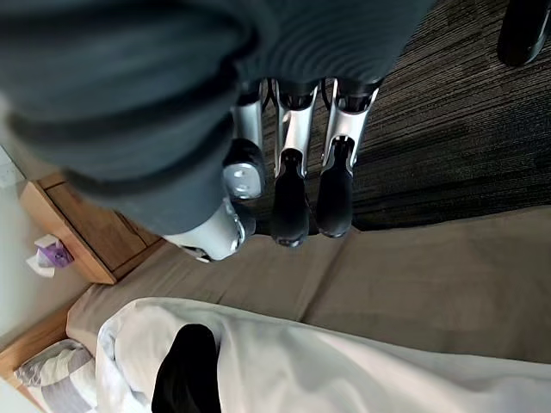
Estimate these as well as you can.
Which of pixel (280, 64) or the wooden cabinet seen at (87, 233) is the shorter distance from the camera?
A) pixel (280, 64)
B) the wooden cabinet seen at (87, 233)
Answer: A
